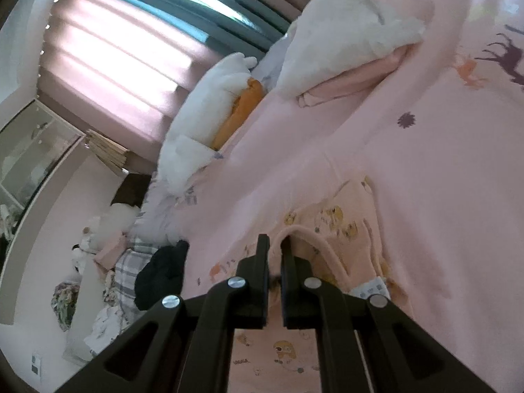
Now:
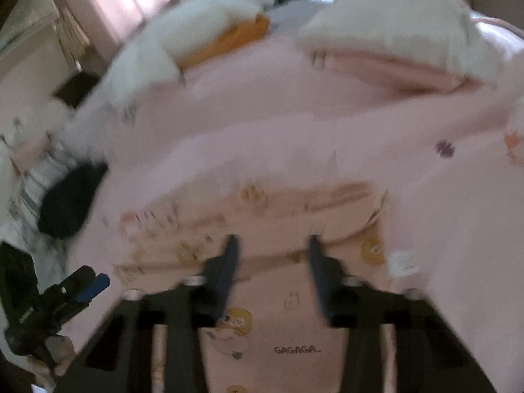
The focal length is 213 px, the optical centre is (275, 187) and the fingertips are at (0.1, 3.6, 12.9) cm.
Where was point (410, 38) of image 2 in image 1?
[340, 53]
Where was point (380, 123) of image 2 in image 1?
[354, 127]
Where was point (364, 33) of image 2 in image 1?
[311, 68]
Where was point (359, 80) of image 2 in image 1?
[335, 99]
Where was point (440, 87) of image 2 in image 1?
[387, 69]
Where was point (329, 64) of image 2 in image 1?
[308, 100]
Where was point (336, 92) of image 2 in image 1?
[323, 118]
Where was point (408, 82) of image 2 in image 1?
[364, 82]
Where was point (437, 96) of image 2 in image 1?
[389, 77]
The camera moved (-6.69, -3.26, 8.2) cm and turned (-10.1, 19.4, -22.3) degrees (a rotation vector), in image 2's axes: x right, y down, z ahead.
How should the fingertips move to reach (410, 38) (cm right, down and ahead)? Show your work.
Same point in image 1: (340, 53)
Lens distortion: too large to triangulate
Depth by eye ≈ 16.3 cm
Right of the camera ≈ 15.6 cm
Down from the camera ≈ -17.1 cm
From the fingertips = (right, down, depth) - fingertips = (15.6, -17.1, 16.3) - (0.1, 3.6, 12.9) = (15.5, -20.7, 3.4) cm
Between the fingers? no
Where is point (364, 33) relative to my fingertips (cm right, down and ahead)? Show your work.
Same point in image 1: (311, 68)
Lens distortion: too large to triangulate
Depth by eye ≈ 19.9 cm
Right of the camera ≈ 11.3 cm
Down from the camera ≈ -19.4 cm
From the fingertips = (right, down, depth) - fingertips = (11.3, -19.4, 19.9) - (0.1, 3.6, 12.9) = (11.2, -23.0, 7.0) cm
Between the fingers? no
